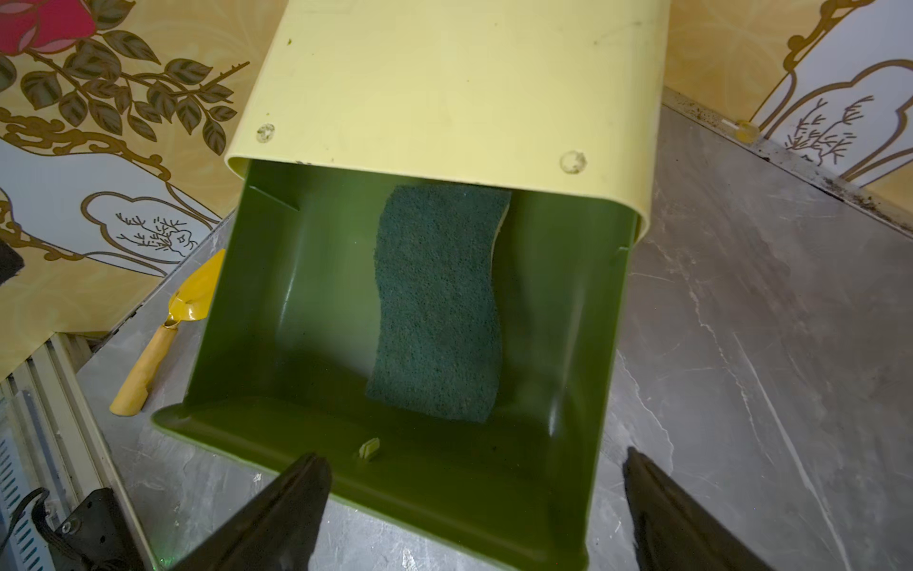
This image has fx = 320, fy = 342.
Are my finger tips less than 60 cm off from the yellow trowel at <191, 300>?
yep

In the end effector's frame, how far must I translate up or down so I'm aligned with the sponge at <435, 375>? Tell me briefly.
The gripper should go 2.7 cm down.

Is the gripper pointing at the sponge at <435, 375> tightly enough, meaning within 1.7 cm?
nope

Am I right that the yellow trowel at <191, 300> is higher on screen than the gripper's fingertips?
Yep.

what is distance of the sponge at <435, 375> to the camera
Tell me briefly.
About 17.0 cm from the camera.

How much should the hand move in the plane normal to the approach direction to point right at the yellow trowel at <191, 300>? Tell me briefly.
You'd move 32.4 cm left and 9.2 cm down.

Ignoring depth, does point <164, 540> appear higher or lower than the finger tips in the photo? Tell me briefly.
In the photo, point <164, 540> appears lower than the finger tips.

